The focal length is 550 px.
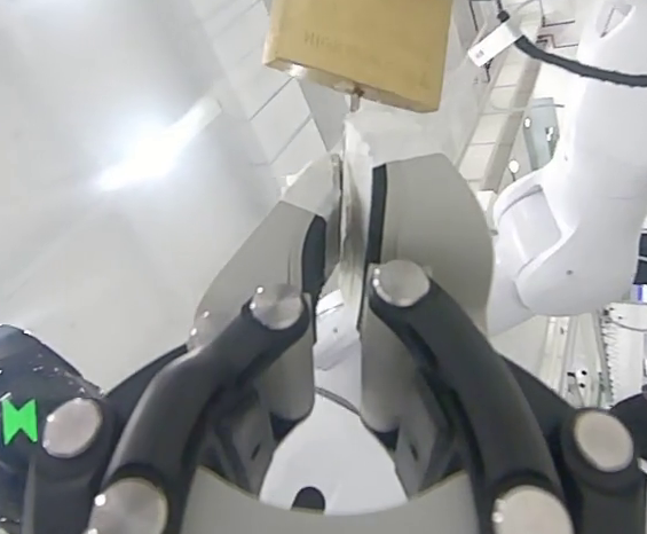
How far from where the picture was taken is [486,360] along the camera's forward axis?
0.284 ft

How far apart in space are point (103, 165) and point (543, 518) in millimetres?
3516

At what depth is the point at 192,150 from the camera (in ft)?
12.404

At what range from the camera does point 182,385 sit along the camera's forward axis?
8.3cm

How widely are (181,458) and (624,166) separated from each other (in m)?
0.393

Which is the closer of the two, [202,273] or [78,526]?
[78,526]

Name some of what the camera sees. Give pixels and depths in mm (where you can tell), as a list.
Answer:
- padlock (360, 14): 122 mm
- thin silver key (353, 146)

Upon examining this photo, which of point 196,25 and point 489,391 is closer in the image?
point 489,391

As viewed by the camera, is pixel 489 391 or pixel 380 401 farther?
pixel 380 401

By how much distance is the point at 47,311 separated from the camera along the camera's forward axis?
3.115m

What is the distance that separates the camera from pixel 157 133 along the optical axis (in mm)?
3516

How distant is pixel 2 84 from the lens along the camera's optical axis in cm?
275.2

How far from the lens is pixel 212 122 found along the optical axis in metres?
3.851

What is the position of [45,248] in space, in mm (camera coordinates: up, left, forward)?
(105, 1548, 3071)

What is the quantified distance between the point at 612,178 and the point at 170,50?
3.650m

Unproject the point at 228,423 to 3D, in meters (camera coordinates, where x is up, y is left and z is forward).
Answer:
(-0.023, 0.014, 0.088)

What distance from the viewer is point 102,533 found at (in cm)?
6.7

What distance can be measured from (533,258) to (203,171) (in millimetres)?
3645
